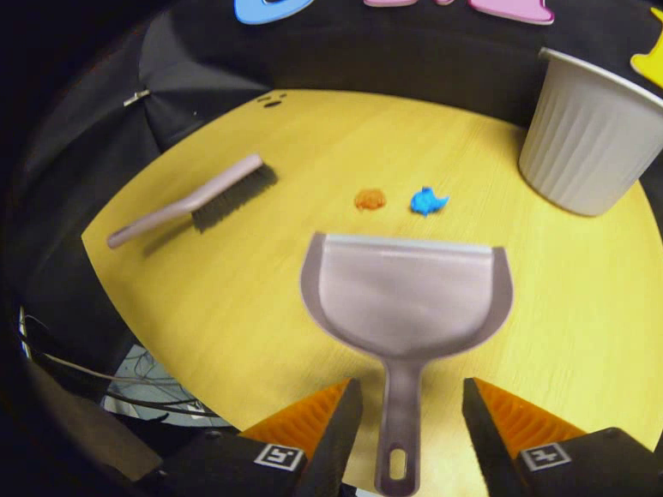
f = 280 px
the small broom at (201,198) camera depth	0.318 metres.
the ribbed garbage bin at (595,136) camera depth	0.172 metres.
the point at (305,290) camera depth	0.254 metres.
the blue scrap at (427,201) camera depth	0.308 metres.
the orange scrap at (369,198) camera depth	0.331 metres.
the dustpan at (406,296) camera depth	0.249 metres.
